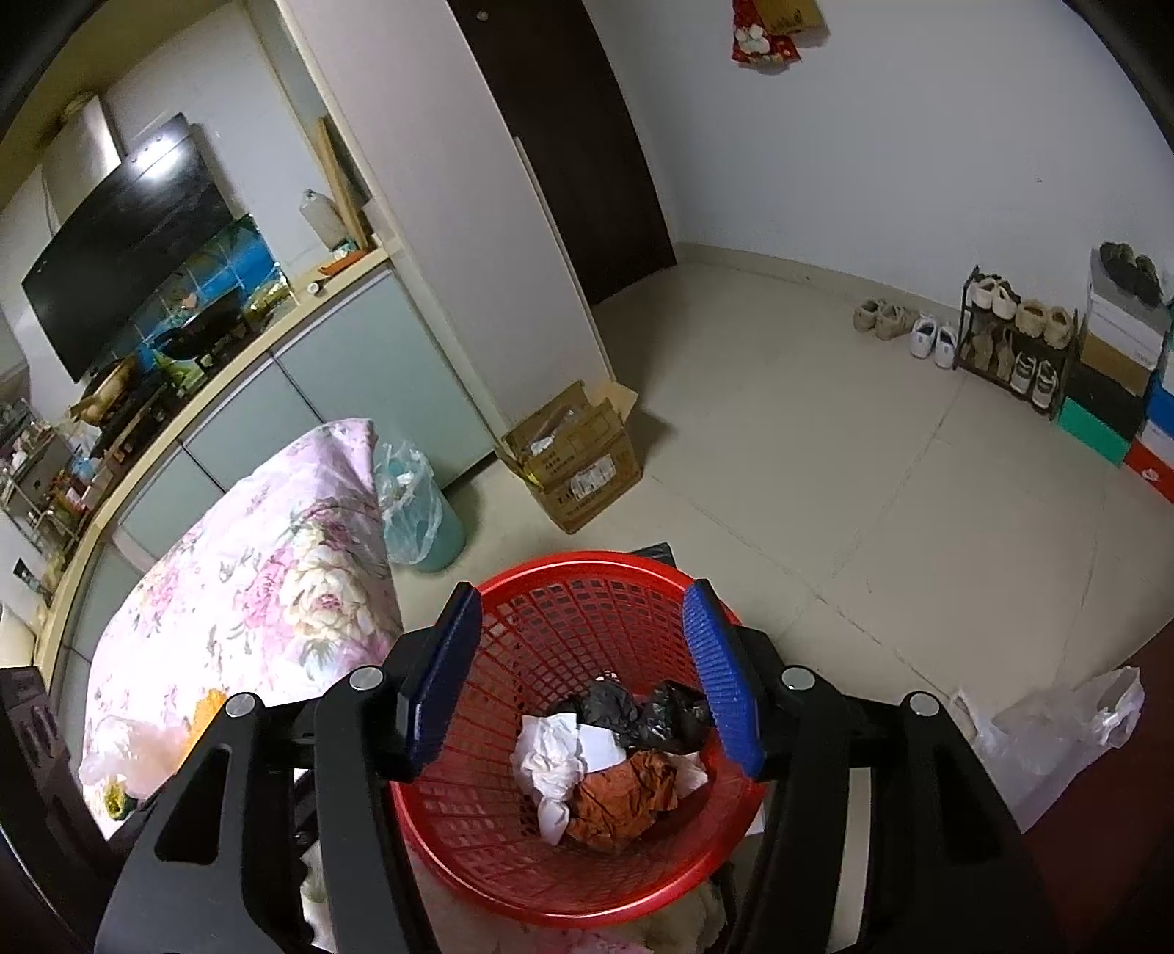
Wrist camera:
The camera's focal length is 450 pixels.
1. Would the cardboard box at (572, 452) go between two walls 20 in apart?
Yes.
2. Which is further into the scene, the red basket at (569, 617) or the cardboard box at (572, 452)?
The cardboard box.
